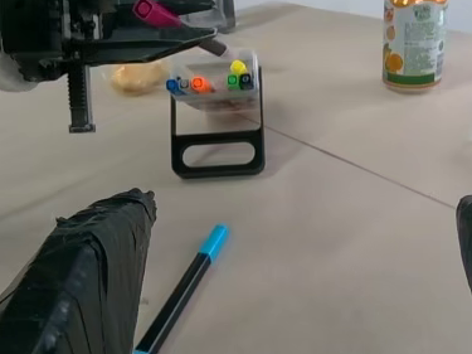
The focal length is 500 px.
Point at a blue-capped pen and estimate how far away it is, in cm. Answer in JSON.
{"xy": [149, 347], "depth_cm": 25.7}
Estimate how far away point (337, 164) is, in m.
0.412
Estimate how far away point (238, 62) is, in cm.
40.4
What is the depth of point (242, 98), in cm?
41.7
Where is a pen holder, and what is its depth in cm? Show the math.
Position in the image: (213, 85)
Endpoints: (212, 57), (220, 177)
Apparent size = sqrt((220 - 212)^2 + (177 - 57)^2) = 120 px
True size: about 9.8 cm
Distance from the camera = focal length * true size / apparent size = 500 * 9.8 / 120 = 40.8 cm
